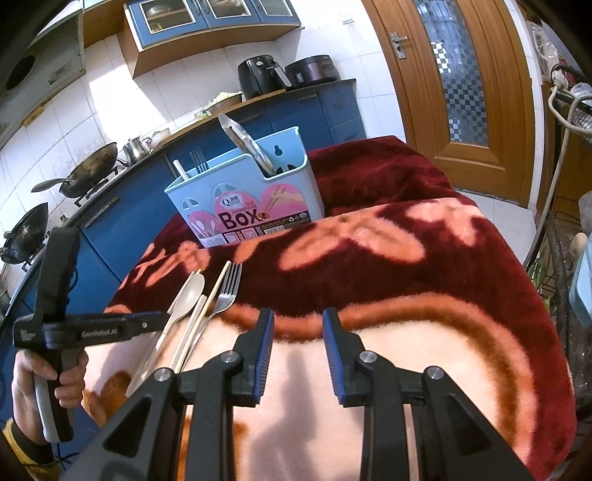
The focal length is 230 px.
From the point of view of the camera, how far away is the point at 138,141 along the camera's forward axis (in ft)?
2.652

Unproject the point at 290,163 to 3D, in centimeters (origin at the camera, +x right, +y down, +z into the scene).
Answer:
(-0.8, -12.3, 28.2)

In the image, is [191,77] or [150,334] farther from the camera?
[191,77]

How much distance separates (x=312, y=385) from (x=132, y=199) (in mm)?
763

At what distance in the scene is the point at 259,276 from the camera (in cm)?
22.5

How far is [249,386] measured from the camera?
0.222 ft

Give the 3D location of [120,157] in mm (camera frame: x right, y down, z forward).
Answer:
(-905, -511, 820)

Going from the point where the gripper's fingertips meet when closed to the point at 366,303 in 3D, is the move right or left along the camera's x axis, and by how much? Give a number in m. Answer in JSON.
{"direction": "right", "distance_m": 0.050}

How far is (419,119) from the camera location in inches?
41.14

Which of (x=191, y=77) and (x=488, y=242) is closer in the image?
(x=488, y=242)

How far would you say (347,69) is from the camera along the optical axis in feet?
3.549

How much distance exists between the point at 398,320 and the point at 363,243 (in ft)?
0.296

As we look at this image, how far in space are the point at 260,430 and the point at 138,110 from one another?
139.6 centimetres

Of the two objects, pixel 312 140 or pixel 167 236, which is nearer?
pixel 167 236

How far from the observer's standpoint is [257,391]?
0.068 metres

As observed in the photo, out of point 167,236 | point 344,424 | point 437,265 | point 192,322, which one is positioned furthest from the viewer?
point 167,236

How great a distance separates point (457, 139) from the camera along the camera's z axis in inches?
37.79

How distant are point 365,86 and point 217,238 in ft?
4.758

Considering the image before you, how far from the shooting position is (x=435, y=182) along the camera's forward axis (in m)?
0.251

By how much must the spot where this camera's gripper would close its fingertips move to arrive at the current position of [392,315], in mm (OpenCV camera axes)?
(65, 4, 14)

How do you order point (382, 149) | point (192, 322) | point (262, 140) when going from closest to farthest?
point (192, 322) < point (262, 140) < point (382, 149)

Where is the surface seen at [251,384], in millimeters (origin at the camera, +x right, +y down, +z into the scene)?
(-16, 44, 69)

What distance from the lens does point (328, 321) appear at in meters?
0.110

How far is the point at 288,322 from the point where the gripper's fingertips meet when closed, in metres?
0.044

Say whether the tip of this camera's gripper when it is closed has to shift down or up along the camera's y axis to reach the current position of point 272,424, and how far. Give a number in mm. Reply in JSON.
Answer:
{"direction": "down", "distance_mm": 67}

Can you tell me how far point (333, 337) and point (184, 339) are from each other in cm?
15.8

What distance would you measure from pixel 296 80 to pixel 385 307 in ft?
4.840
